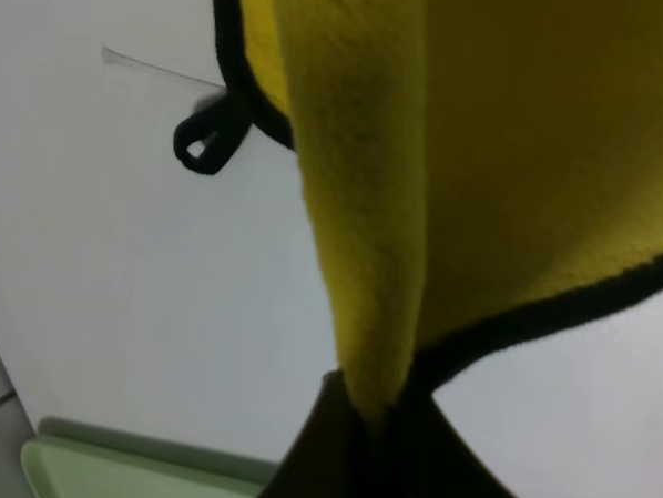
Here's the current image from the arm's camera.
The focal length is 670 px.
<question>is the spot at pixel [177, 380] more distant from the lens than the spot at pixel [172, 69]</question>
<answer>Yes</answer>
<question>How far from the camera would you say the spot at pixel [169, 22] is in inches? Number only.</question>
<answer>10.2</answer>
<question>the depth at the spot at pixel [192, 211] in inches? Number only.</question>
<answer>11.8</answer>
